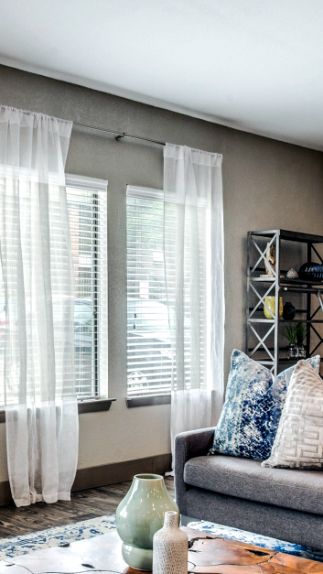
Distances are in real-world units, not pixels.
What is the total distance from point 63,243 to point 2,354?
84 cm

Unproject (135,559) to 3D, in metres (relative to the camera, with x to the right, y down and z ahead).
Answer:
(-0.08, 0.82, 2.04)

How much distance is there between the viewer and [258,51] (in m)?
4.28

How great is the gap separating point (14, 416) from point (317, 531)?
2.08 m

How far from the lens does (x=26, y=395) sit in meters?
4.29

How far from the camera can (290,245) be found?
20.5ft

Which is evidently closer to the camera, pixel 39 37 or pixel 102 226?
pixel 39 37

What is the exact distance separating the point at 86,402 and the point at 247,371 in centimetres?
147

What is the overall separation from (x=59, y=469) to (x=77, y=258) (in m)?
1.42

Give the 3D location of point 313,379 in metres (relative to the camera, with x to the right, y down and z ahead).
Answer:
(0.72, 0.44, 3.27)

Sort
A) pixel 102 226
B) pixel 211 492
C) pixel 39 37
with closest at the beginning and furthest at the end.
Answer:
pixel 211 492, pixel 39 37, pixel 102 226

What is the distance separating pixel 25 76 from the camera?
456 centimetres

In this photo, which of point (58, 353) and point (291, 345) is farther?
point (291, 345)

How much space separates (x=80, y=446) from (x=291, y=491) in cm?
204

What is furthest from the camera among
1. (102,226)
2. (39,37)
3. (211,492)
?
(102,226)

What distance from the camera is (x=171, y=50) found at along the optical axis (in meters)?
4.27

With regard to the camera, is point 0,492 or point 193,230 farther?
point 193,230

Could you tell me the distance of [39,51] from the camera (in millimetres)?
4254

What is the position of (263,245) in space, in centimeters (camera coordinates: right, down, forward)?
(86, -35, 594)

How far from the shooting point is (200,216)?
547cm

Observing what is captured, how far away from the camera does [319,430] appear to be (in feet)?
10.2

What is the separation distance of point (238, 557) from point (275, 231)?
372 cm

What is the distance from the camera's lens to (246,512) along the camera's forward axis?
126 inches
